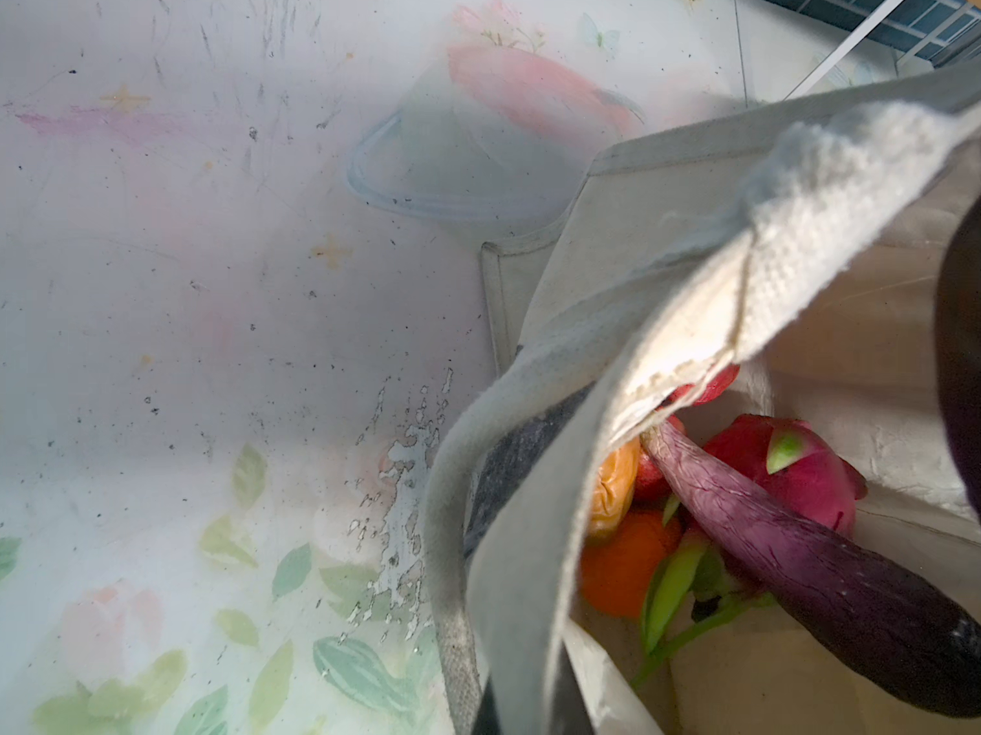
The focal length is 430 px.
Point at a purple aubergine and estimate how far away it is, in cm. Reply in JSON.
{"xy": [903, 636], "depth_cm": 13.7}
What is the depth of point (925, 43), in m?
0.643
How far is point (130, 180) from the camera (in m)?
0.248
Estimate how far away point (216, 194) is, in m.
0.263
